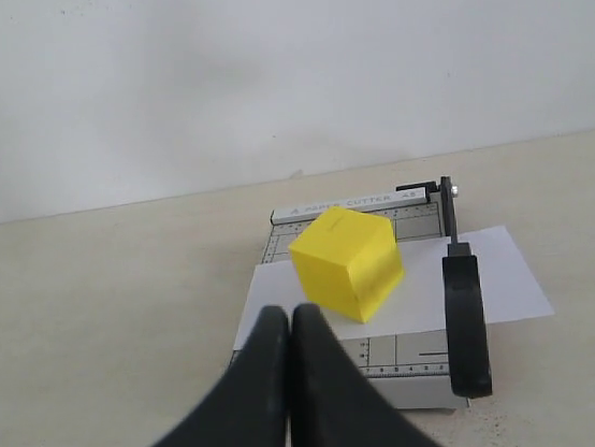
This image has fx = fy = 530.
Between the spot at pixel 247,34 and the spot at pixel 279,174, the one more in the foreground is the spot at pixel 247,34.
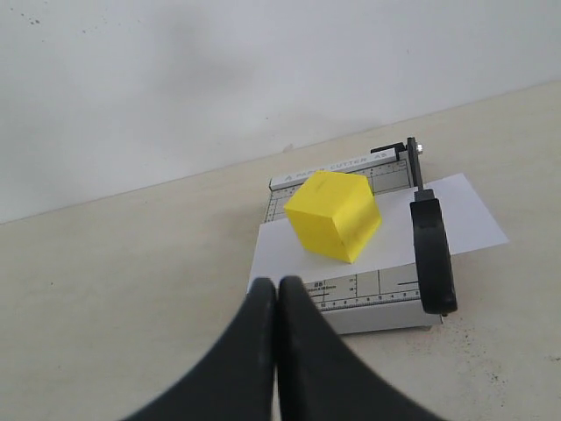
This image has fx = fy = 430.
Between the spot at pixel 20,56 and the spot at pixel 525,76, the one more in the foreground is the spot at pixel 525,76.
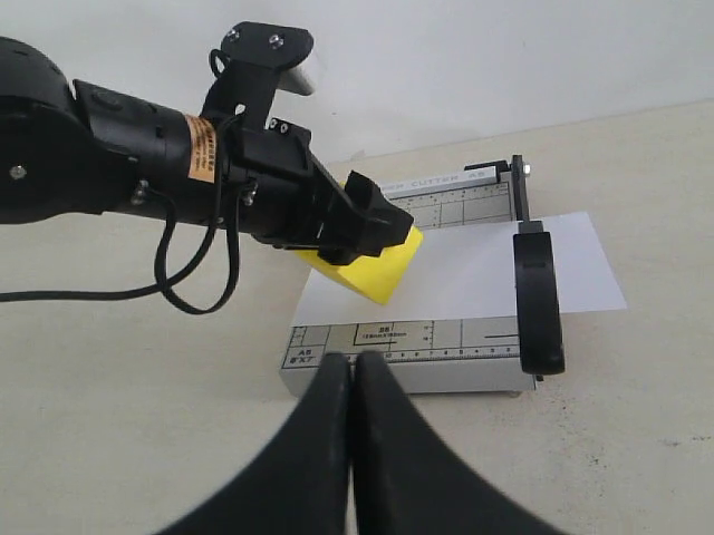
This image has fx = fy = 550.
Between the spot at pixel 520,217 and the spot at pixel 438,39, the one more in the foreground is the spot at pixel 520,217.
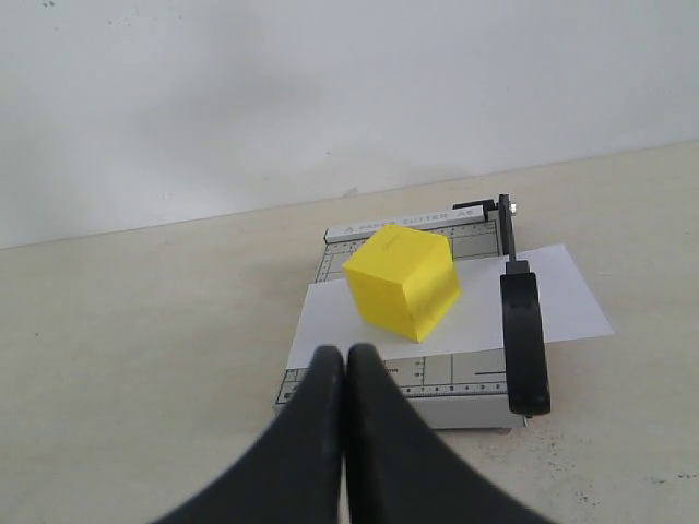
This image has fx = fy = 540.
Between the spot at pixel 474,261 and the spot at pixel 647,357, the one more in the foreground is the spot at pixel 647,357.
